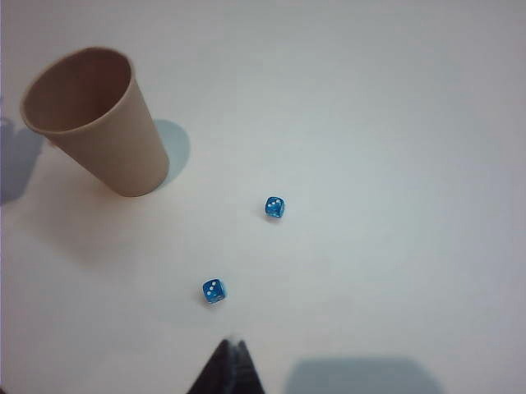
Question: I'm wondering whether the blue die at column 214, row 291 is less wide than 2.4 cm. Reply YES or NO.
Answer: YES

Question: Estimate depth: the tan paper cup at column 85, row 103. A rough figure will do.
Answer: 28 cm

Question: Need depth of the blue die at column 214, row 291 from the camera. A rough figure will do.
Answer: 25 cm

